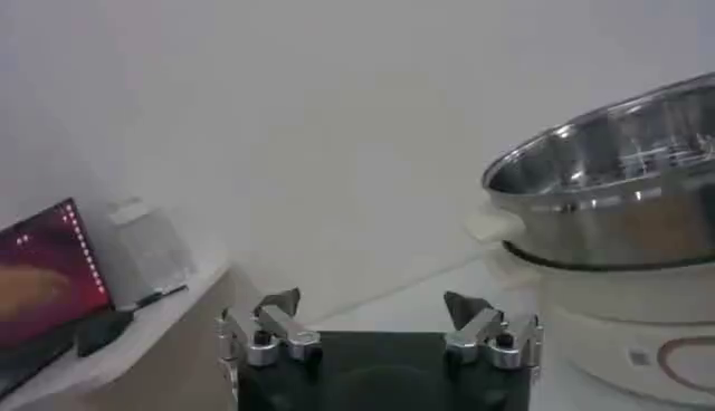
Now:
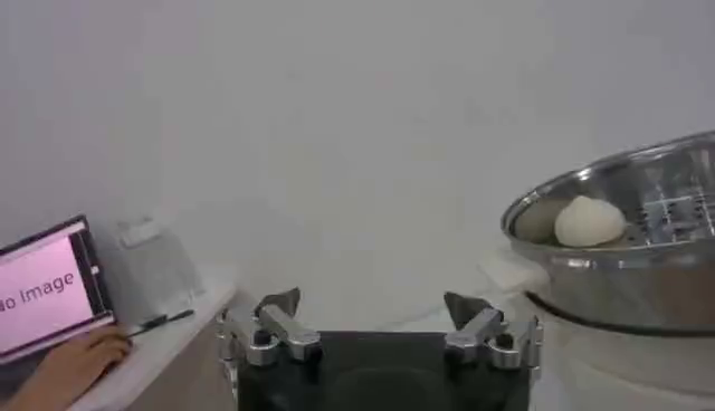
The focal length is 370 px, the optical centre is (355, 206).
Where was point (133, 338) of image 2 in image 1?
[128, 315]
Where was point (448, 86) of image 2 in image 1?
[430, 51]
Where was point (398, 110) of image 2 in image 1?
[381, 77]
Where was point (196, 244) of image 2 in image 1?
[186, 221]
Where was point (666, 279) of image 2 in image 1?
[631, 215]
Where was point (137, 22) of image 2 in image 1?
out of view
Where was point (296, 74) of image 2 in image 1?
[277, 44]
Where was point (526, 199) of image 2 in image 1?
[507, 157]
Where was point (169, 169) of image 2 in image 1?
[154, 147]
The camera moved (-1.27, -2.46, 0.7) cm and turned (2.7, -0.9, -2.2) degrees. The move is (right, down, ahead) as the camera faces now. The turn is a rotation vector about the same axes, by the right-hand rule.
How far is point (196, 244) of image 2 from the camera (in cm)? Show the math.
Match in image 1: (186, 221)
Lens distortion: small
Corrected for the turn = (186, 221) rotated by (-2.7, 0.9, 2.2) degrees = (192, 232)
Parallax in y = 232 - 244 = -12 px
Pixels from centre = 232 - 206 = 26 px
Depth = (focal length × move down - pixels from centre × move ahead) / parallax = (370 × (-2.46) - 26 × 0.7) / (-12) = (-910.2 - 18.2) / (-12) = -928.4 / (-12) = 77.4 cm
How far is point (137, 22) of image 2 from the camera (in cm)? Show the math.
Match in image 1: out of view, so can't triangulate
Depth by eye ≈ 69.7 cm
